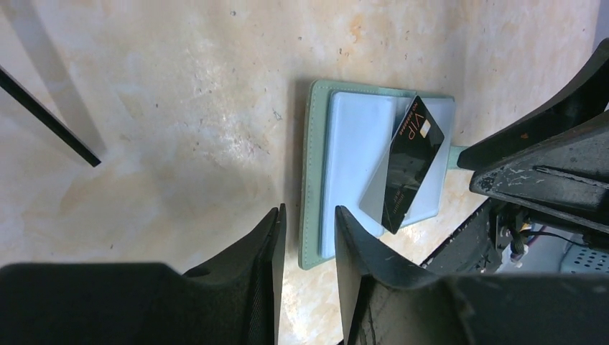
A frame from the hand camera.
Estimate the real-world distance between the point at x=231, y=261 and the point at x=71, y=257.
=> About 77 millimetres.
Determine whether the point at x=19, y=185 is positioned farther from the camera than the point at x=209, y=15. True or false?
=> False.
Quick one: depth of the point at x=71, y=257?
=> About 115 millimetres.
What distance is the point at x=317, y=330 from the camera at?
=> About 213 millimetres.
Which one is farther, camera-wise: the point at x=361, y=30 or the point at x=34, y=235?
=> The point at x=361, y=30.
what depth is the point at x=231, y=261 at
=> About 82 millimetres.
